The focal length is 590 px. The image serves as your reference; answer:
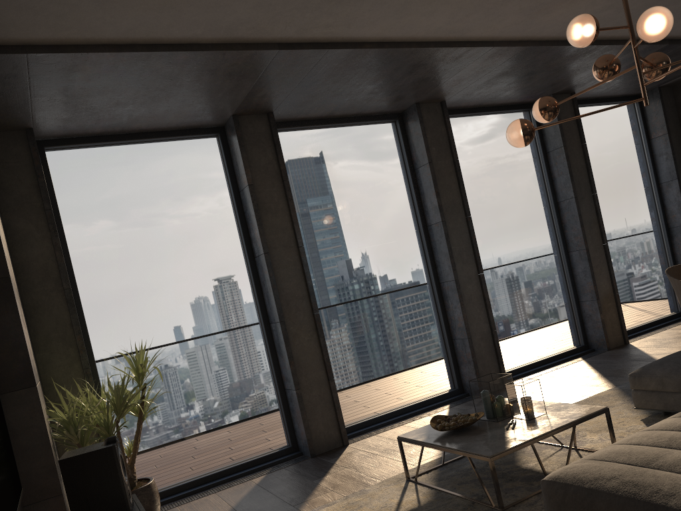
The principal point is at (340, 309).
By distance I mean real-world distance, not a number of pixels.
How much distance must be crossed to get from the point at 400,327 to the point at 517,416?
7.76ft

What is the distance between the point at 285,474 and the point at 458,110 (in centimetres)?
424

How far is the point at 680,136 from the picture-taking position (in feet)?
25.3

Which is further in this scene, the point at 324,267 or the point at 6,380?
the point at 324,267

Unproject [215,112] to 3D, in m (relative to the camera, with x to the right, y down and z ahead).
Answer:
(-1.03, -1.62, 4.84)

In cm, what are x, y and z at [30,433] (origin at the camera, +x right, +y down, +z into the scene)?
(-165, 66, 312)

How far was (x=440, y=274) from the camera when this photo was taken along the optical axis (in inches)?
239

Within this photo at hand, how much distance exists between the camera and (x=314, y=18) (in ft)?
12.2

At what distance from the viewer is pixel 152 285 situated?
4878mm

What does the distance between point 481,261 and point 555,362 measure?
144 cm

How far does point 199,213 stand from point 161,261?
535 millimetres

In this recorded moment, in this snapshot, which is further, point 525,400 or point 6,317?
point 525,400

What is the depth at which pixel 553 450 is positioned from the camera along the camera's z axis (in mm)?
3833

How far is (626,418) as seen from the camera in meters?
4.14

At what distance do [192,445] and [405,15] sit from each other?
12.0 feet

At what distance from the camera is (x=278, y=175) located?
5155 mm

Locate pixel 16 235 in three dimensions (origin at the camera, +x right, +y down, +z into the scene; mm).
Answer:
(-2332, -533, 4225)

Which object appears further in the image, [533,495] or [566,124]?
[566,124]

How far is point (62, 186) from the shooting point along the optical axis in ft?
15.2

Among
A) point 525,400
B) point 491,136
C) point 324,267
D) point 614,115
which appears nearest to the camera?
point 525,400

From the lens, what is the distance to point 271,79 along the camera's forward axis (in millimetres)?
4412

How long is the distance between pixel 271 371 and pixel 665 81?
20.1 ft

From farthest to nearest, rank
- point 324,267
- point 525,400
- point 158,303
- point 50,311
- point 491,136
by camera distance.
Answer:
point 491,136 → point 324,267 → point 158,303 → point 50,311 → point 525,400
